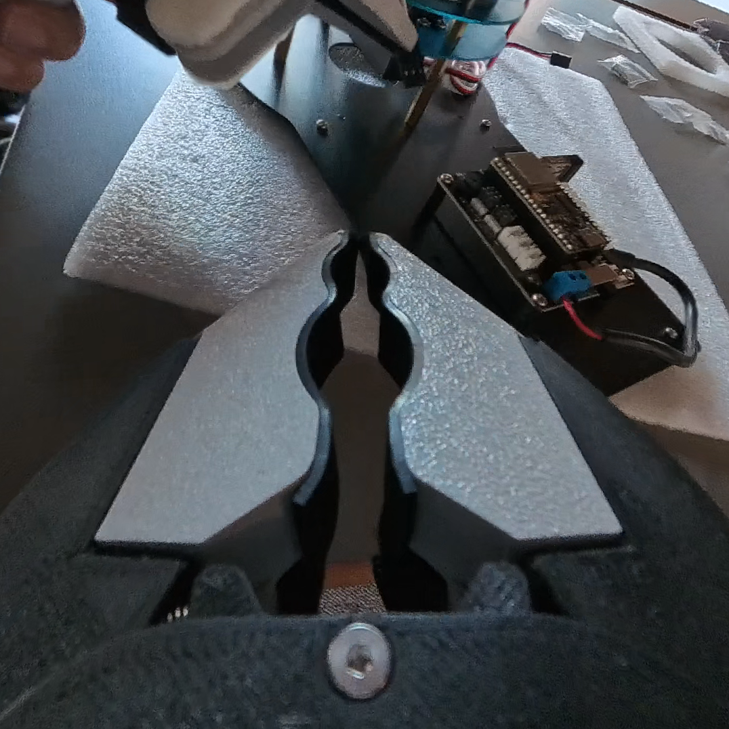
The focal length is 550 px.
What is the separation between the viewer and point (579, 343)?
206mm

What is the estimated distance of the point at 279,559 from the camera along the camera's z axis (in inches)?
3.03

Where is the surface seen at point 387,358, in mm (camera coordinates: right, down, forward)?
(5, -3, 112)

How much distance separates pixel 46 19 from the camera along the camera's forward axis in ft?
0.49

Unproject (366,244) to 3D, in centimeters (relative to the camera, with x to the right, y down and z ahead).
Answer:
(0.1, -2.9, 12.3)

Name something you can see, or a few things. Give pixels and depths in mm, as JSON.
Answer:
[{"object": "black base plate", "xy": [338, 137], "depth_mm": 226}, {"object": "white foam sheet", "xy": [198, 194], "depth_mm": 188}, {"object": "black control board", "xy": [535, 229], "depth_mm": 195}]

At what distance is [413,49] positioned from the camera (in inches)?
6.59

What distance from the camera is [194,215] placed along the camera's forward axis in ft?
0.60

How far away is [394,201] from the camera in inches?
8.52

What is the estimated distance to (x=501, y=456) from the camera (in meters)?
0.08

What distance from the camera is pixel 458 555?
0.07 metres
